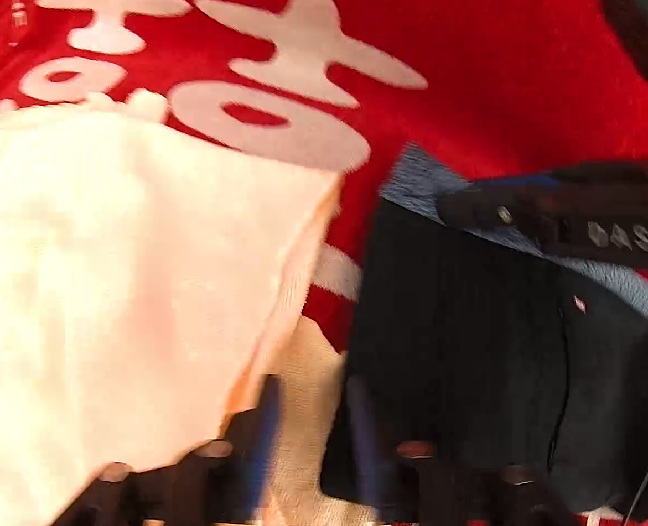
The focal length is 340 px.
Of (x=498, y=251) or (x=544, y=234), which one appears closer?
(x=544, y=234)

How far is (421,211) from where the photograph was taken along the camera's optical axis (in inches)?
7.71

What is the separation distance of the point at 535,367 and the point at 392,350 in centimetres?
10.2

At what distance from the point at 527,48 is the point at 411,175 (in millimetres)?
128

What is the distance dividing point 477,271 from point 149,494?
0.630ft

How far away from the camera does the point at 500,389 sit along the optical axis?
0.542 feet

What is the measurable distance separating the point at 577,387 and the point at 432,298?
0.137 metres

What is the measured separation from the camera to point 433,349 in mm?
175

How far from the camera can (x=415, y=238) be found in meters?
0.191

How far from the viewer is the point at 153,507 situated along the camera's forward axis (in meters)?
0.062

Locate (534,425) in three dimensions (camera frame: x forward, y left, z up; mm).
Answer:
(162, -130, -95)

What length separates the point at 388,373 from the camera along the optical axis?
0.164 m

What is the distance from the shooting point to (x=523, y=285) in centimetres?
18.7

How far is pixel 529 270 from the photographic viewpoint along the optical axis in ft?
0.631

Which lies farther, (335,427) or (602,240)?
(335,427)

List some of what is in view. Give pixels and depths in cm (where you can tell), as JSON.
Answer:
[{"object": "cream towel", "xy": [64, 279]}, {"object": "tiny pale tag", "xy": [579, 304], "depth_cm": 19.5}, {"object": "red blanket", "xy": [479, 85]}, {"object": "pants", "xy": [479, 349], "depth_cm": 17.8}]

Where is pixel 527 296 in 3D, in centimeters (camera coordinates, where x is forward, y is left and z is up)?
(18.6, -12.8, -1.8)

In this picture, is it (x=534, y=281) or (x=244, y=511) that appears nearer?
(x=244, y=511)
